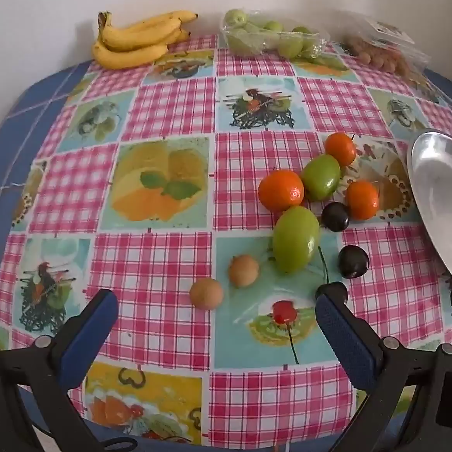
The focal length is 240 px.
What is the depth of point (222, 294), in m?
0.190
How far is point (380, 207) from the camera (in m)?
0.207
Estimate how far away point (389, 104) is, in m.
0.268
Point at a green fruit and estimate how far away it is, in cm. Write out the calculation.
Pixel: (295, 230)
Opposite edges: (295, 206), (295, 271)
Apparent size = 271 − 206 = 65 px
Real size ≈ 5.1 cm
Distance = focal length × real size / apparent size = 240 × 5.1 / 65 = 18.8 cm
